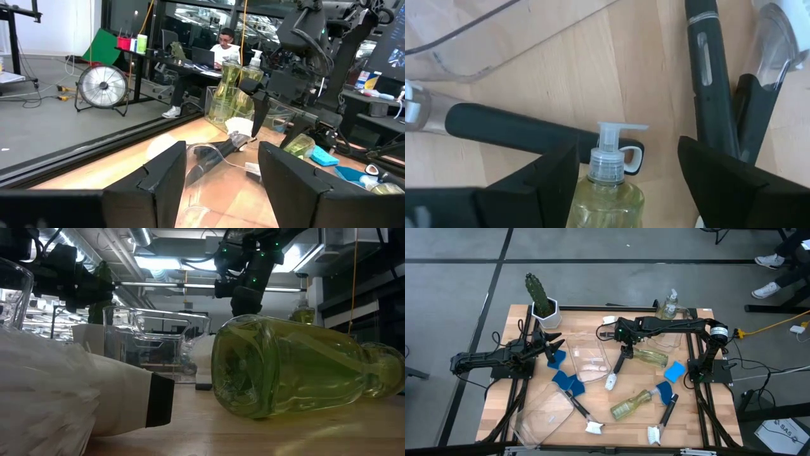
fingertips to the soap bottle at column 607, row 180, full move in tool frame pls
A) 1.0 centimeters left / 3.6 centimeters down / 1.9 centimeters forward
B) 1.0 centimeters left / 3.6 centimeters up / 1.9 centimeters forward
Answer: A
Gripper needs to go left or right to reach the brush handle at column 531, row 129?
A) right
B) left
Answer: B
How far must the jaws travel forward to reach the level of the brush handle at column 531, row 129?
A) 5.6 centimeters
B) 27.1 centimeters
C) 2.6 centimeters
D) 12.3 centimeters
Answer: A
